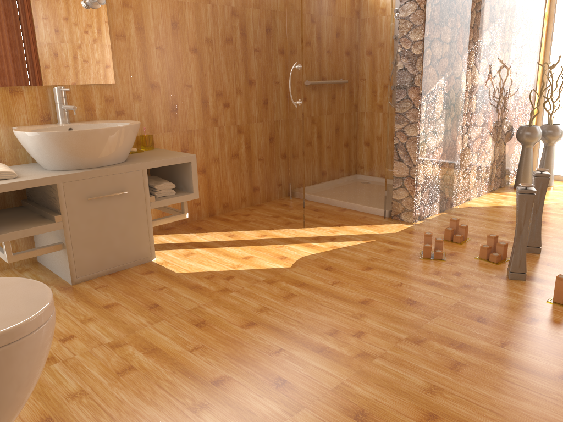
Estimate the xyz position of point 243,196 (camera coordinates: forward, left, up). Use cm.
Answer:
(385, 30, 12)

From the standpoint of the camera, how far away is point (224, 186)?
3700mm

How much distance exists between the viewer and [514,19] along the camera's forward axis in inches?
152

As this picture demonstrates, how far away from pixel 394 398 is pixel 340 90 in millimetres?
3346

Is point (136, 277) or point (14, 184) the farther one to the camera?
point (136, 277)

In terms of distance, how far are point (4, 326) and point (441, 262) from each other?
7.19ft

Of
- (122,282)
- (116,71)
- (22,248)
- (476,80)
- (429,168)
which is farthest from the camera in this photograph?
(476,80)

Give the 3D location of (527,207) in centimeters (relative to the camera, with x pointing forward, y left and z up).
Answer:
(233, -117, 1)

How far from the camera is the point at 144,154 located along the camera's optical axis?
294 centimetres

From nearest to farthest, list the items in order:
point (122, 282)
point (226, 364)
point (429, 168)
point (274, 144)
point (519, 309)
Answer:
point (226, 364) < point (519, 309) < point (122, 282) < point (429, 168) < point (274, 144)

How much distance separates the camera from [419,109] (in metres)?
3.12

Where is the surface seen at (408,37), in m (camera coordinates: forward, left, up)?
(3.07, -0.80, 1.10)

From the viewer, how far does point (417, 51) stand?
10.0 feet

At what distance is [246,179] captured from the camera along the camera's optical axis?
3837mm

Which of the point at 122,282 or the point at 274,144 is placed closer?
the point at 122,282

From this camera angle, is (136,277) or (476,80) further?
(476,80)

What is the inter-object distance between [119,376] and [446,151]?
8.68 feet

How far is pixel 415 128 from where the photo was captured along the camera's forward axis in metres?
3.16

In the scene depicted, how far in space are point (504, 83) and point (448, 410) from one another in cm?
320

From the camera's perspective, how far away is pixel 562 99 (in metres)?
4.44

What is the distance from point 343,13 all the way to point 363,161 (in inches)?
53.9

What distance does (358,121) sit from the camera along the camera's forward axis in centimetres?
471

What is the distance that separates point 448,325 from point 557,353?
1.30 ft
